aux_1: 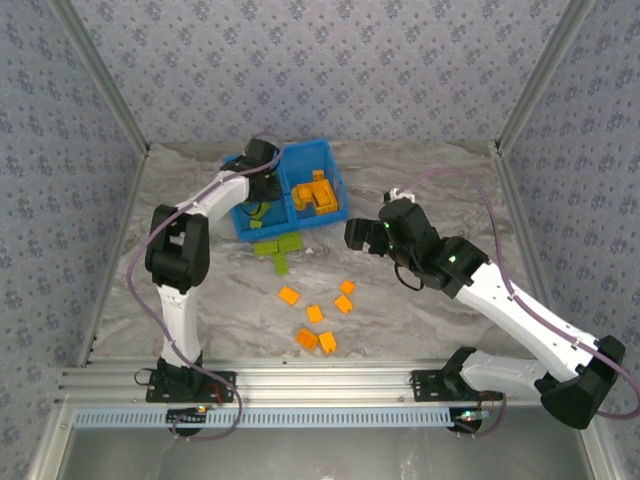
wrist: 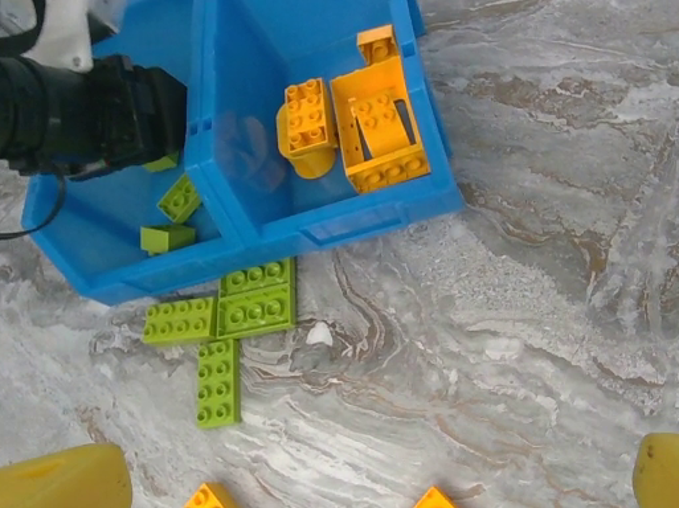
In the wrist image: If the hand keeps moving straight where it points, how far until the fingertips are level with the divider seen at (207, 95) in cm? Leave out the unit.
30.0

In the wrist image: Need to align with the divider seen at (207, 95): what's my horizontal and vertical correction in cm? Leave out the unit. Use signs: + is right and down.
(-11.6, -2.8)

